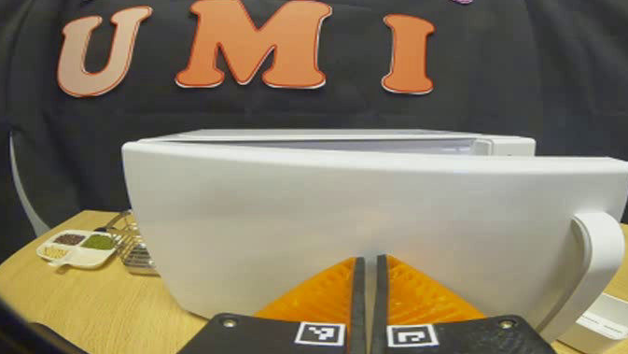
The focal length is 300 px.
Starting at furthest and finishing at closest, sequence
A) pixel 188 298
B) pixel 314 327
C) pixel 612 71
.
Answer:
pixel 612 71
pixel 188 298
pixel 314 327

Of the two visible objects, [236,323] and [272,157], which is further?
[272,157]

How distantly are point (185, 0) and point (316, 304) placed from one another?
80.0 cm

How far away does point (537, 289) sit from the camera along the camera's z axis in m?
0.15

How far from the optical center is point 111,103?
62.5 centimetres

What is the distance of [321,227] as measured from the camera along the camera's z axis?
17.0cm

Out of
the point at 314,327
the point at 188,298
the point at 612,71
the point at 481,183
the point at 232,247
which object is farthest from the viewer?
the point at 612,71

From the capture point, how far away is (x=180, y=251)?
0.742 ft

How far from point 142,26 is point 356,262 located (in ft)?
2.58

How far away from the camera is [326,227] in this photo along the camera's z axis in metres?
0.17

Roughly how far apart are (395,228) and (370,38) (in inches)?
27.54

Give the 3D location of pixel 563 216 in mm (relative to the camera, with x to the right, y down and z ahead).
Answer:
(141, 32, 127)

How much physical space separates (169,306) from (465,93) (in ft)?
3.08

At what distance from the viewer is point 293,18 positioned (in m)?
0.64

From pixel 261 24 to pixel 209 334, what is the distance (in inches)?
29.10

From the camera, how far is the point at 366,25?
67.8 centimetres

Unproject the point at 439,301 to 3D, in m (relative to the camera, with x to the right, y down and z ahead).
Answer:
(0.049, 0.060, 0.105)

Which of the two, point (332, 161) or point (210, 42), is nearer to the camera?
point (332, 161)

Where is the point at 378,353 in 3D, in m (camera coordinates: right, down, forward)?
(0.017, 0.063, 0.076)

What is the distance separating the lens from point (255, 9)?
62.5 cm

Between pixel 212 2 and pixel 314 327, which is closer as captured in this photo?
pixel 314 327

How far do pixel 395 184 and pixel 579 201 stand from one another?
11.4cm

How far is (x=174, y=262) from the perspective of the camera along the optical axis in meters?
0.24
